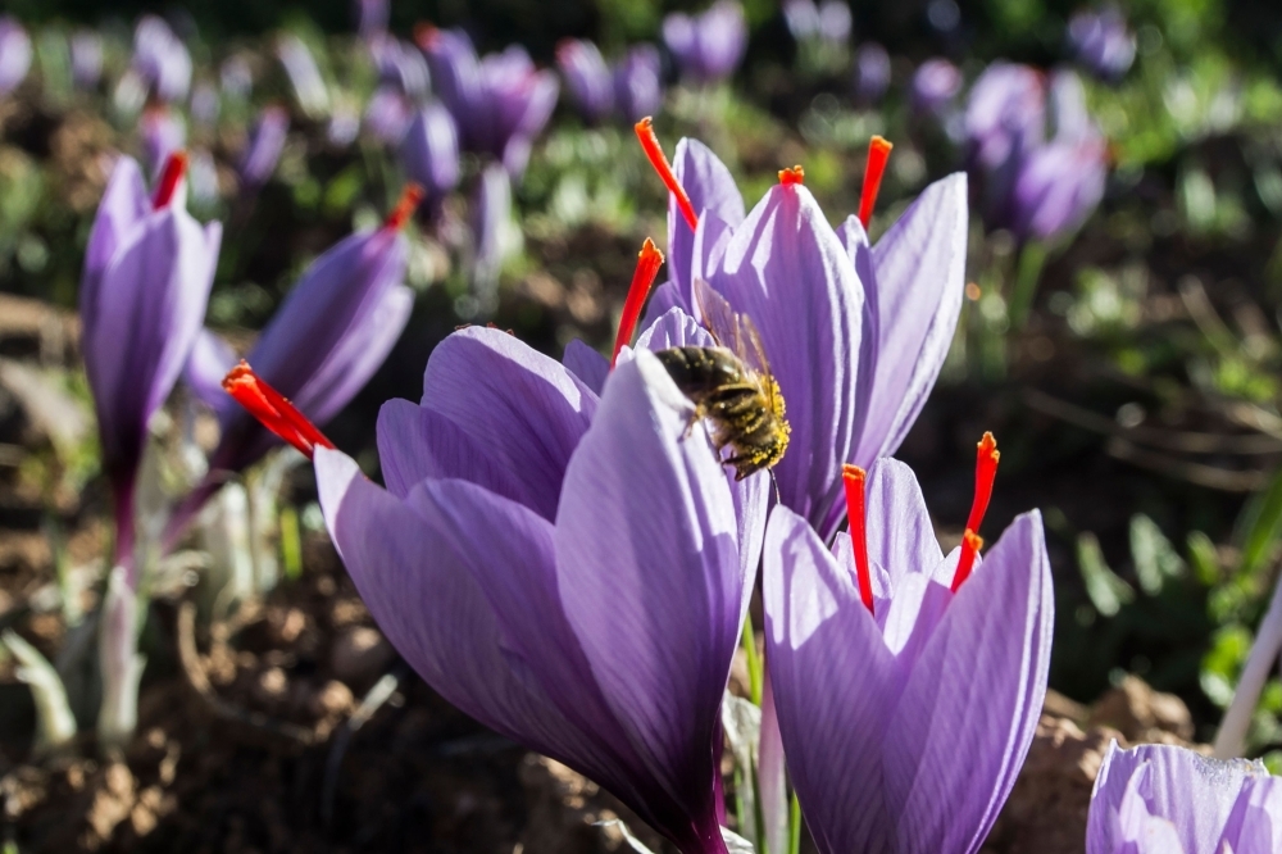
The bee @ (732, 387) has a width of 0.3 in.
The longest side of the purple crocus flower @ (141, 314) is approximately 2.2 in.
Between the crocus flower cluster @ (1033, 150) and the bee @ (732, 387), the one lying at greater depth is the crocus flower cluster.
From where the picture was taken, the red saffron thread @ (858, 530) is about 5.8 in away.
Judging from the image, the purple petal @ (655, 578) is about 1.5 in long.
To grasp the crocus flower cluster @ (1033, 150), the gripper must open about 1.9 in.
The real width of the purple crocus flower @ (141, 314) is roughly 0.6 in.
